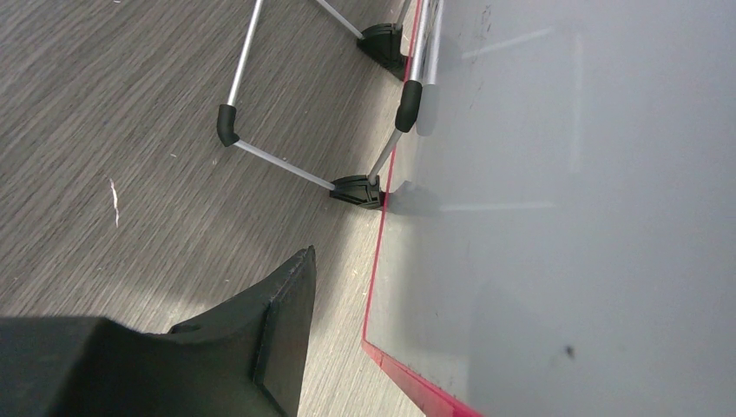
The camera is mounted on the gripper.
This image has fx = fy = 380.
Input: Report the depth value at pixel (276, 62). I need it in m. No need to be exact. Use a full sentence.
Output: Pixel (276, 62) is at a depth of 0.28 meters.
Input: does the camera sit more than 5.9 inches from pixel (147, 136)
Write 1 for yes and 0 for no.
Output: 1
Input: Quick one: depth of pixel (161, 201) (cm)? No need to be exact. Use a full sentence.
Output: The range from the camera to pixel (161, 201) is 22 centimeters.
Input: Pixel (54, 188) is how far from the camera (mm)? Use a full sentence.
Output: Pixel (54, 188) appears at a camera distance of 185 millimeters.
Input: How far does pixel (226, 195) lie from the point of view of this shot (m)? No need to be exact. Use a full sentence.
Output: From the viewpoint of this photo, pixel (226, 195) is 0.25 meters away.
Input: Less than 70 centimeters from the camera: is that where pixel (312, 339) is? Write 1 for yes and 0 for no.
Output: 1
